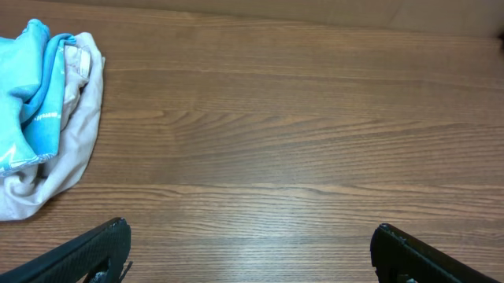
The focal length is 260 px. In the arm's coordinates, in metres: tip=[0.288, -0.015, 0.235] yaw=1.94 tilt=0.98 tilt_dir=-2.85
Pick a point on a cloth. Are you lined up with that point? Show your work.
Cloth: at (32, 57)
Going straight down, the gripper lands at: (226, 270)
Gap right in the image ~ -0.259 m
Gap up in the image ~ 0.230 m
Image right, in the arm's axes = (cos(yaw), sin(yaw)) = (cos(1.94), sin(1.94)) = (-0.361, 0.933)
Image up, in the arm's axes = (-sin(yaw), cos(yaw)) = (-0.933, -0.361)
Move = gap right * image right + gap up * image up = -0.259 * (-0.361, 0.933) + 0.230 * (-0.933, -0.361) = (-0.121, -0.325) m
New position = tip + move = (0.288, -0.015) + (-0.121, -0.325) = (0.167, -0.340) m
Length of the move = sqrt((-0.121)**2 + (-0.325)**2) = 0.347 m
Lined up (within 0.02 m)? 0.347 >= 0.02, so no
